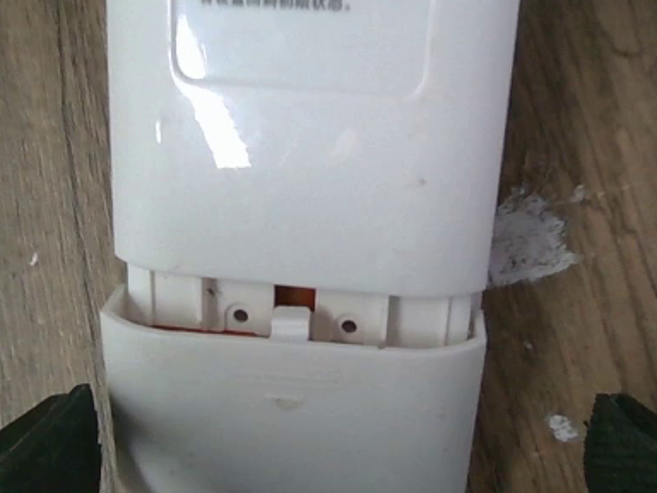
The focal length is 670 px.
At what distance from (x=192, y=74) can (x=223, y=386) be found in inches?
1.65

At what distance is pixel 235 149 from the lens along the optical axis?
86mm

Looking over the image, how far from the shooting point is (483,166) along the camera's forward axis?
0.087 m

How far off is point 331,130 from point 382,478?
0.049 m

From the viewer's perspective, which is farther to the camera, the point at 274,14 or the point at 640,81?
the point at 640,81

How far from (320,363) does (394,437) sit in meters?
0.015

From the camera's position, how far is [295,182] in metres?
0.087

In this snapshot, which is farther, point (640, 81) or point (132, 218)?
point (640, 81)

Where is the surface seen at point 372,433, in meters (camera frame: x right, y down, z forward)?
(0.006, 0.026, 0.094)

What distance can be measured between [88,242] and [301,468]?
0.058 metres

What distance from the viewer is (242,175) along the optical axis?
8.7 cm

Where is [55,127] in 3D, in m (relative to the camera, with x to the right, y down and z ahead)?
(-0.051, -0.022, 0.126)

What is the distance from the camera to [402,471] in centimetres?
9.6

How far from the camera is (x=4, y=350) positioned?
12.4 cm

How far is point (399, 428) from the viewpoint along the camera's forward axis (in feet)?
0.308

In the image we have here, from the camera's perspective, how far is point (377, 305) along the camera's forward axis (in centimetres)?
9.2

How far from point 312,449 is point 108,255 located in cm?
5.4

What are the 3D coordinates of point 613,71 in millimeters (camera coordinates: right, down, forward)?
(53, -32, 119)

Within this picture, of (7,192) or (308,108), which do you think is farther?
(7,192)

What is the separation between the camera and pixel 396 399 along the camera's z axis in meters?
0.093

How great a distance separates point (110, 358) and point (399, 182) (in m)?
0.048
